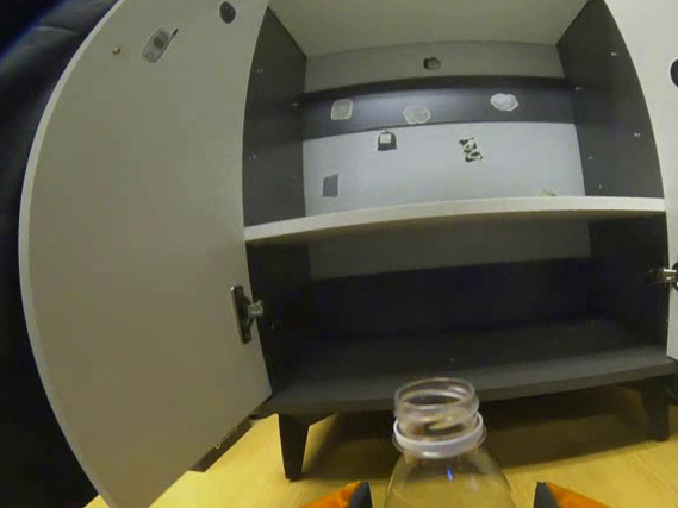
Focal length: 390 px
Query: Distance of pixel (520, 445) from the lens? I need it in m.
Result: 0.378 m
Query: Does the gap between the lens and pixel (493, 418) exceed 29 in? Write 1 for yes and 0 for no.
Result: 0
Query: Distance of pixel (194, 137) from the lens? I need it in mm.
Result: 316 mm
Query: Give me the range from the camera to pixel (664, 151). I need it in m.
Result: 0.284 m
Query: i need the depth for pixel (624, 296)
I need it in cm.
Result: 40.2 cm
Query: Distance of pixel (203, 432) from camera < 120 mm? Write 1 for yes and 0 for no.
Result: 0
